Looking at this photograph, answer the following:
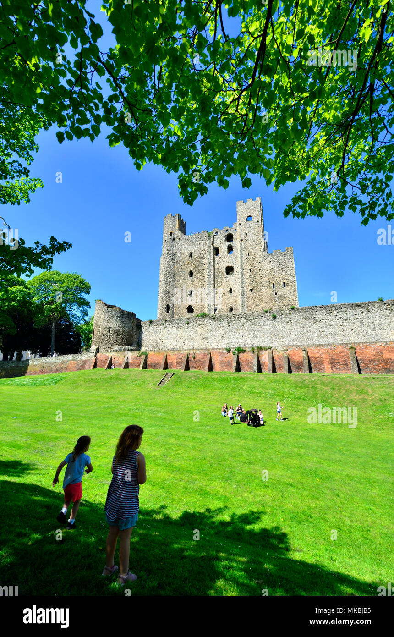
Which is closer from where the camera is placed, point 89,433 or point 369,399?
point 89,433

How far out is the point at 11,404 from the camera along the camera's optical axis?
18656 mm

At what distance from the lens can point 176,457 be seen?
9688 mm

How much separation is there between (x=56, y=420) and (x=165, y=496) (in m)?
9.79

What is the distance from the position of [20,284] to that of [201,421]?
42416 millimetres

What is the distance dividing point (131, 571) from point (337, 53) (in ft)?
27.7

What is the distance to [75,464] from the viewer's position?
480cm

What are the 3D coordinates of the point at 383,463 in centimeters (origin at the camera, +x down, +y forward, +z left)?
(552, 1027, -711)

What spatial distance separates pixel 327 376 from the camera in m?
22.4

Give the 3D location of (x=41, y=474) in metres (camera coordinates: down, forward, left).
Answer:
(4.27, 7.40, 4.28)

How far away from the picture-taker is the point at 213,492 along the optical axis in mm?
7277

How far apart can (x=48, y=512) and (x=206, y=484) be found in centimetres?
429

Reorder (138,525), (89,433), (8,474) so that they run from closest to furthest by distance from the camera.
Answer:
(138,525)
(8,474)
(89,433)

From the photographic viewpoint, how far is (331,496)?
7535 mm

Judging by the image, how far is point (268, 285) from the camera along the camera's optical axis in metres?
39.7

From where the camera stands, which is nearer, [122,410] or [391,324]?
[122,410]

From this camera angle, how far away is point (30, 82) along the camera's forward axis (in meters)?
3.92

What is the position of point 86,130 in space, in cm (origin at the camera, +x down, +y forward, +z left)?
(-308, 441, 180)

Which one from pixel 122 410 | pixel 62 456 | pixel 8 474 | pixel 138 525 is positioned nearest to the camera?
pixel 138 525

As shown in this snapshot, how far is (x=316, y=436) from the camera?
1373 cm

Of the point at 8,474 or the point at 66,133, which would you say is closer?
the point at 66,133

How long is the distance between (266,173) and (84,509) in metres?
7.21
